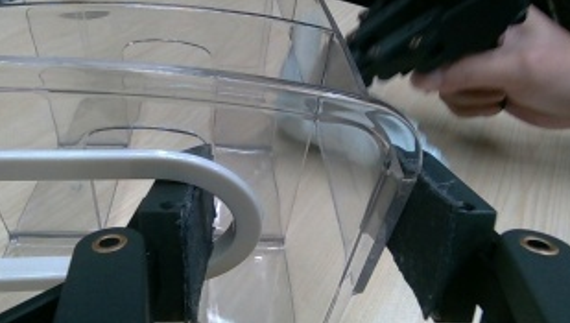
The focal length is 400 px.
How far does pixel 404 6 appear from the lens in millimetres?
239

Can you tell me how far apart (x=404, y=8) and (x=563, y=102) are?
0.110 meters

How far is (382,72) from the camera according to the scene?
0.745 feet

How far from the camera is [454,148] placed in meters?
0.312

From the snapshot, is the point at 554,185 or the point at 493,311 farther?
the point at 554,185

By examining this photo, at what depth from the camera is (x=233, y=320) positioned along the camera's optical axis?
0.188 m

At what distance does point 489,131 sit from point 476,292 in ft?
0.964

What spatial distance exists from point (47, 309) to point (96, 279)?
0.012m

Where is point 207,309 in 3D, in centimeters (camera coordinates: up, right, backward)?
(-7.0, -3.7, -19.2)

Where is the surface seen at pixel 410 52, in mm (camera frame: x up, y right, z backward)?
(59, 68, -220)

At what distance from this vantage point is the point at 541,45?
0.231 m

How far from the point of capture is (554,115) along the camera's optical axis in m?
0.261

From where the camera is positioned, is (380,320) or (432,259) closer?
(432,259)

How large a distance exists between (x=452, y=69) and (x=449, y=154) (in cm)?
9.1

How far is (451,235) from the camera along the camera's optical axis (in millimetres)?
72

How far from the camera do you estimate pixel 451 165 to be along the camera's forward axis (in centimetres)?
29.7

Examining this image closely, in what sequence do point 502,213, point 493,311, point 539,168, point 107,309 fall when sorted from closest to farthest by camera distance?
point 107,309
point 493,311
point 502,213
point 539,168

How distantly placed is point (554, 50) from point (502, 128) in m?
0.117

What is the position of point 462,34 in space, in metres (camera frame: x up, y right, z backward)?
(0.068, 0.094, -0.216)

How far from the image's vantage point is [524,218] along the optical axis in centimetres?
26.4

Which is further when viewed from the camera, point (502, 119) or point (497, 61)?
point (502, 119)

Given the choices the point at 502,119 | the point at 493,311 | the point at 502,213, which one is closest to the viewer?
the point at 493,311

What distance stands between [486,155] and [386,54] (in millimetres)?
141
